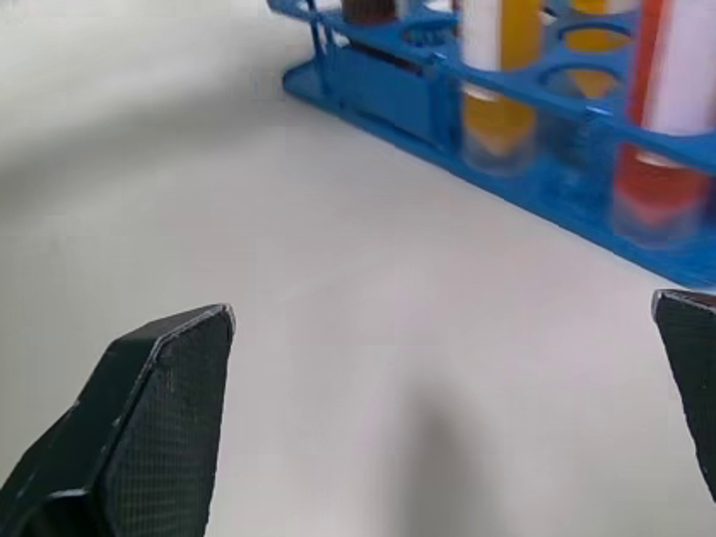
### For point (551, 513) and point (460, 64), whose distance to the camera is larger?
point (460, 64)

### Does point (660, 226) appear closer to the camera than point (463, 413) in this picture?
nope

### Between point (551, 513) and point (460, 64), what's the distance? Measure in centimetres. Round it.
16

